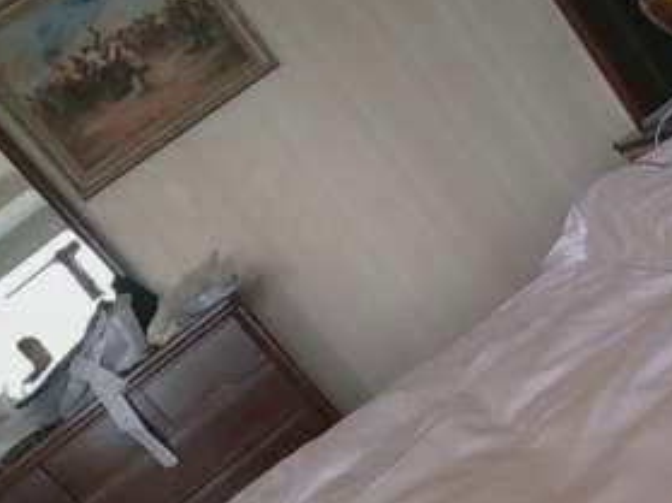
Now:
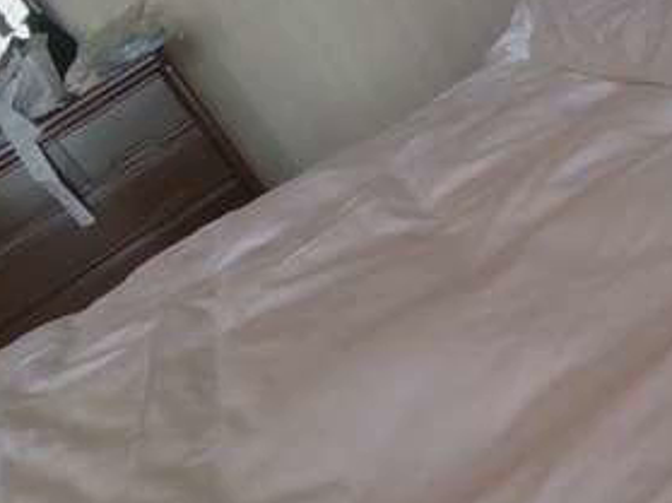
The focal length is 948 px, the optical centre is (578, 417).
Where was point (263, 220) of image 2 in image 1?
[339, 449]
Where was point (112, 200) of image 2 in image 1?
[193, 440]
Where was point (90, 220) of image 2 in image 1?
[173, 461]
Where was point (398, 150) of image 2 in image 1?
[469, 365]
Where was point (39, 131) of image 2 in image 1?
[125, 383]
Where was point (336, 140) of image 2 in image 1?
[402, 356]
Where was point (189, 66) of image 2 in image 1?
[261, 306]
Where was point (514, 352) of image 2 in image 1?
out of view
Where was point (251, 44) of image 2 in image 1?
[317, 278]
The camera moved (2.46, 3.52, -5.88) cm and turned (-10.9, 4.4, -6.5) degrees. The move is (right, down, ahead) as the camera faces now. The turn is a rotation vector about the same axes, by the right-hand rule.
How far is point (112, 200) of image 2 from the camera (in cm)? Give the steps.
Match in image 1: (193, 440)
Lens distortion: small
Without the rotation = (193, 440) rotated by (10.9, -4.4, 6.5) degrees = (108, 205)
Shift in y = 205 − 200 = 5 px, too small to triangulate
Depth by eye ≈ 282.2 cm
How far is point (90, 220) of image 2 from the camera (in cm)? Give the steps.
Match in image 1: (173, 461)
Lens distortion: small
Without the rotation = (173, 461) rotated by (10.9, -4.4, 6.5) degrees = (85, 225)
Shift in x = 85 − 90 = -5 px, too small to triangulate
Depth by eye ≈ 279.7 cm
